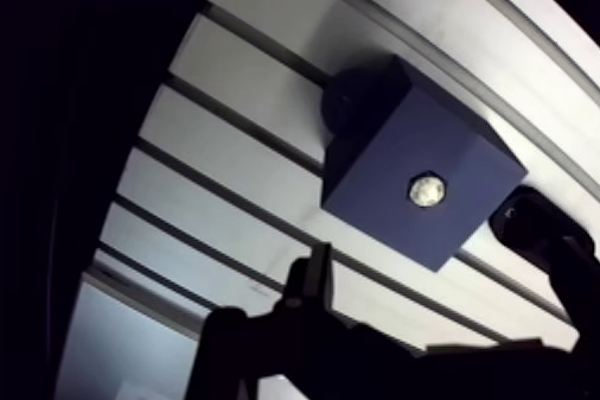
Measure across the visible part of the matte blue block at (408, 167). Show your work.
Actual size ~ 11.1 cm
Endpoints: (323, 103), (481, 222)
Apparent size = sqrt((481 - 323)**2 + (222 - 103)**2) = 198 px
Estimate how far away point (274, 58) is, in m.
0.253
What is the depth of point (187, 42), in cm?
24.4
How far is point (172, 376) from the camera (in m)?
0.371
